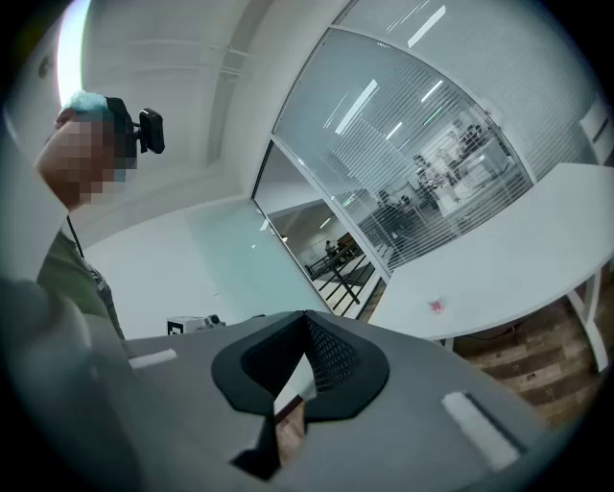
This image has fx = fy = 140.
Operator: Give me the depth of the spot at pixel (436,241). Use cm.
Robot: About 69 cm.
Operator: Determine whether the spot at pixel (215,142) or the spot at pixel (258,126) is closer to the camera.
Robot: That would be the spot at pixel (258,126).
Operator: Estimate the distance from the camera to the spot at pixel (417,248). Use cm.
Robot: About 78 cm.
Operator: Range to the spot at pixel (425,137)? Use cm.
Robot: The depth is 54 cm.
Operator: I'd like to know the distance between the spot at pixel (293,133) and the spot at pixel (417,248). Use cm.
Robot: Around 129 cm.
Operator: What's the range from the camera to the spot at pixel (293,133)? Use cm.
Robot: I'd estimate 105 cm.
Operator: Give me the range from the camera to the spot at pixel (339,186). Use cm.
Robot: Roughly 101 cm.
